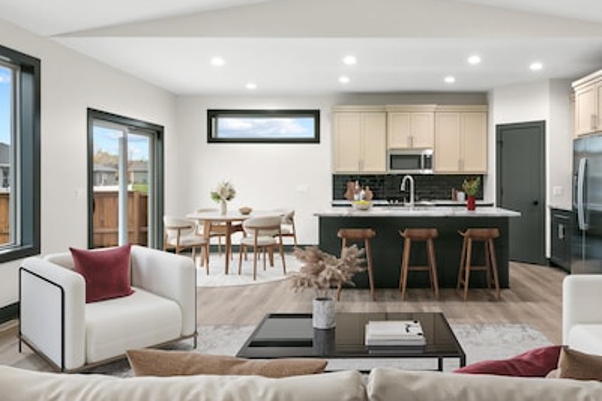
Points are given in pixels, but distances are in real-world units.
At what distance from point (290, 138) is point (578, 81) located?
4.69 metres

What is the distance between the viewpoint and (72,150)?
6.45 meters

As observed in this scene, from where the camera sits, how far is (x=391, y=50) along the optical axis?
6166 millimetres

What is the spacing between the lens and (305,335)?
10.6 feet

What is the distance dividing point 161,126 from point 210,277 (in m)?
2.85

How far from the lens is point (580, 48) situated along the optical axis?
234 inches

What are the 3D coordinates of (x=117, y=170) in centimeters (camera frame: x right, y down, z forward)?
(-233, -38, 798)

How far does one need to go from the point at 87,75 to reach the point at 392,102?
4.57m

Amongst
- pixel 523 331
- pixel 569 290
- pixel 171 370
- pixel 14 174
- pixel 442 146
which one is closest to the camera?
pixel 171 370

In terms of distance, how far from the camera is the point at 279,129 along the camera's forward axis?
9.87m

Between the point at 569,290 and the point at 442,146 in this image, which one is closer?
the point at 569,290

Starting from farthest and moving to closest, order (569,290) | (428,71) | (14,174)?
(428,71) > (14,174) > (569,290)

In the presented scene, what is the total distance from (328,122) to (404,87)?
1.46 m

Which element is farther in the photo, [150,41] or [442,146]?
[442,146]

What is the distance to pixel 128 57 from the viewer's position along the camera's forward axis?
271 inches

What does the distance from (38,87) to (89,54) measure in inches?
42.9

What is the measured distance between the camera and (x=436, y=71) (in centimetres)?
741

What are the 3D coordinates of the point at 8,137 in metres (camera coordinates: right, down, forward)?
(-2.60, -0.56, 5.68)

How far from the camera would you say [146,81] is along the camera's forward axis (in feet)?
28.3

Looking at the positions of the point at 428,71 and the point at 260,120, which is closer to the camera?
the point at 428,71

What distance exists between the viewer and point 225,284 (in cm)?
706

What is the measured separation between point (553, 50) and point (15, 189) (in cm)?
542

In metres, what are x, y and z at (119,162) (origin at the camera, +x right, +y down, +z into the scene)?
(-2.32, -0.48, 8.01)
